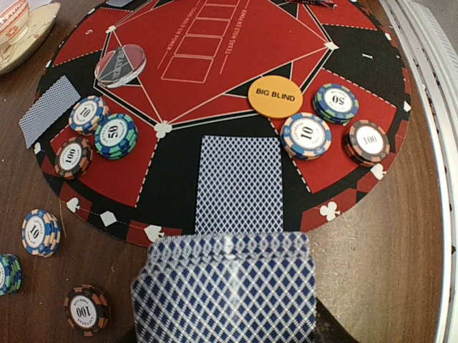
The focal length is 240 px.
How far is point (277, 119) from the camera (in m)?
0.196
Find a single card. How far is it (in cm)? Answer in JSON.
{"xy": [240, 182], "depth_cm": 17.8}
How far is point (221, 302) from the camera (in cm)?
6.4
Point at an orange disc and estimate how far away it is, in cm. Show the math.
Pixel: (276, 96)
Edge pixels: (247, 97), (303, 97)
Span in the image = 303 - 247 = 56 px
Real span ≈ 4.9 cm
Distance from the camera = focal length * real span / span in the image = 240 * 4.9 / 56 = 21.0 cm
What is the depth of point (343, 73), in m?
0.215
